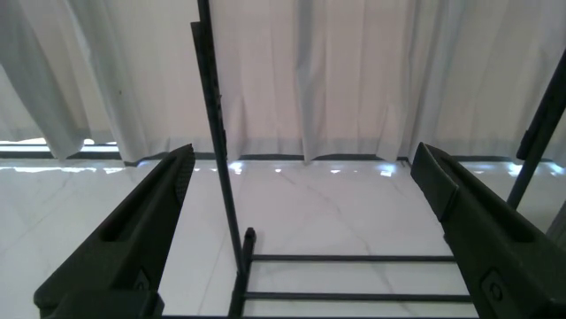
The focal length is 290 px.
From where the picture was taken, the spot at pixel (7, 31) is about 1178 mm away.
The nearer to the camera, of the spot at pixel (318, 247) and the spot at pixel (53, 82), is the spot at pixel (318, 247).
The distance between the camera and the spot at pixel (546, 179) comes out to 1300 mm.
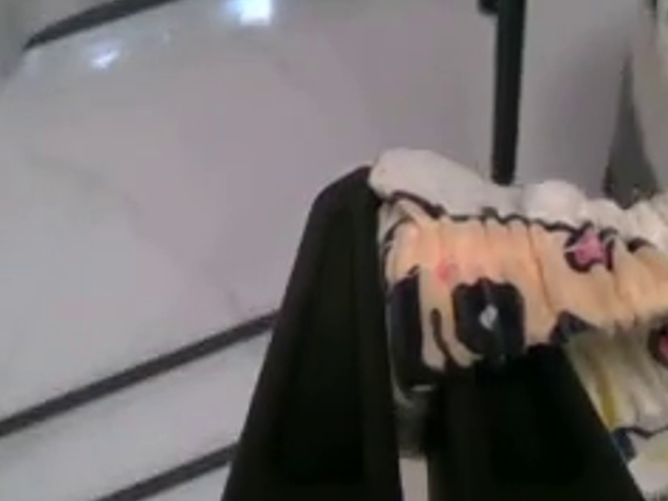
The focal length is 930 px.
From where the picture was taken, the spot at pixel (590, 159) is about 1216 mm away.
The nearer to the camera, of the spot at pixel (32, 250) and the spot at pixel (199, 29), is the spot at pixel (32, 250).
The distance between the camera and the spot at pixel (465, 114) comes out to 1290 mm.
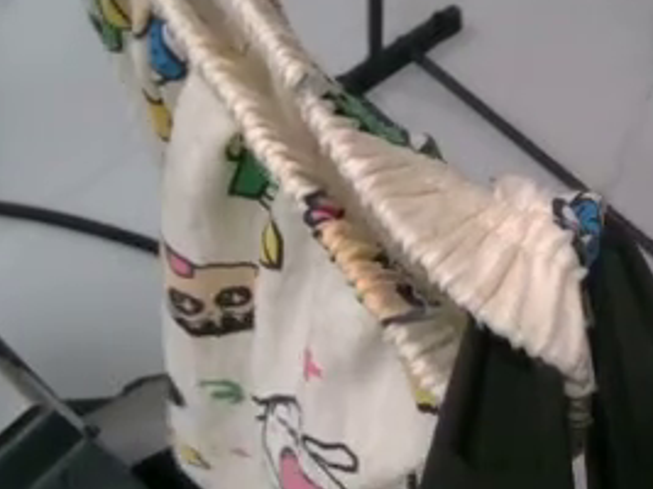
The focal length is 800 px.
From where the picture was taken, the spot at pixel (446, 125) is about 1307 mm away.
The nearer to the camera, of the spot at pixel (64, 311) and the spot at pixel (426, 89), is the spot at pixel (64, 311).
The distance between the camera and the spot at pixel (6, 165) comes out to 1293 mm.
